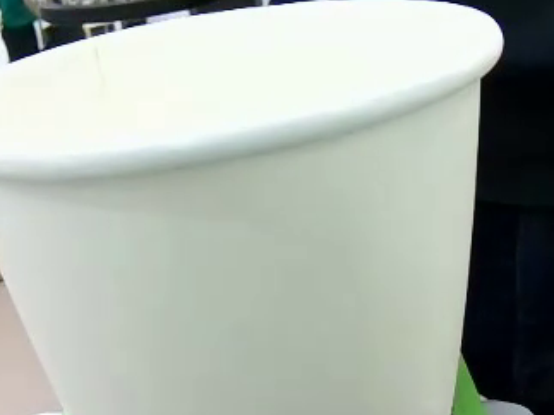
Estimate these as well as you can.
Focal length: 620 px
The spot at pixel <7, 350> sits 37.3cm from the camera.
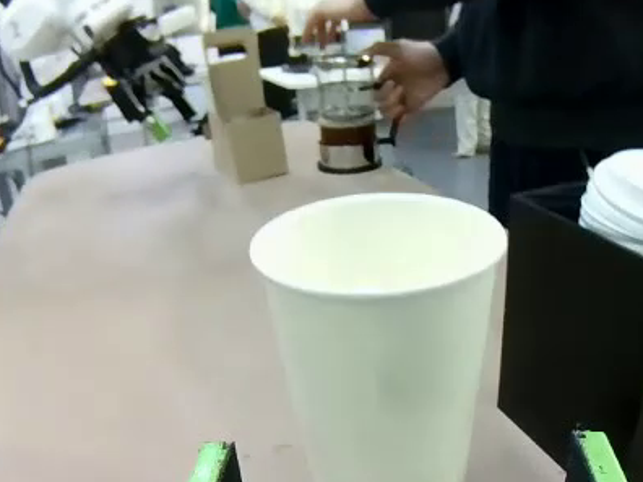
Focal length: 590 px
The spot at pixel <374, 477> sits 20.2cm from the camera.
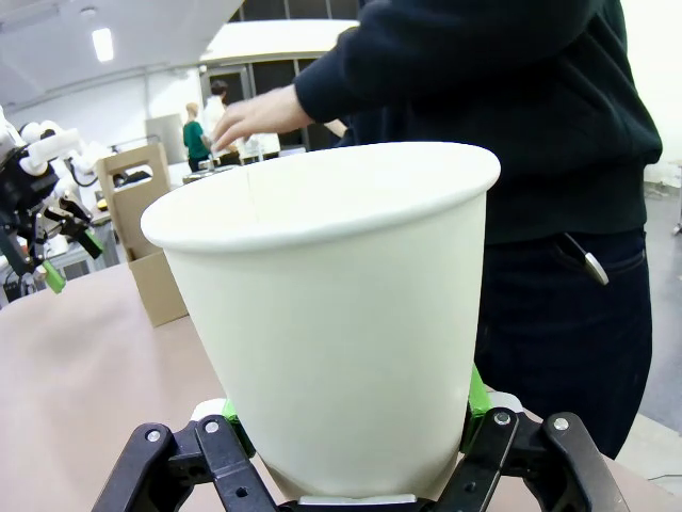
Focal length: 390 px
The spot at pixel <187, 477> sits 9.1cm from the camera.
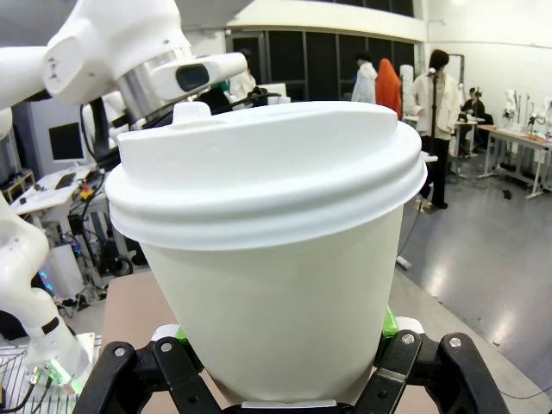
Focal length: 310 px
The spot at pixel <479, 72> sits 459.4cm from the camera.
